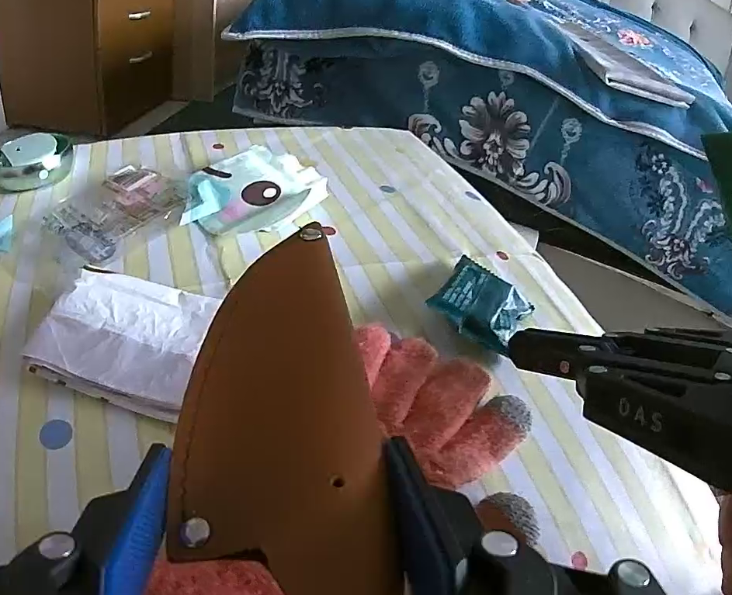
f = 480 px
the brown leather sheath at (286, 436) depth from viewpoint:
4 inches.
farther from lens, the spot at (363, 192) or the spot at (629, 375):
The spot at (363, 192).
depth to the spot at (353, 223):
12 inches.
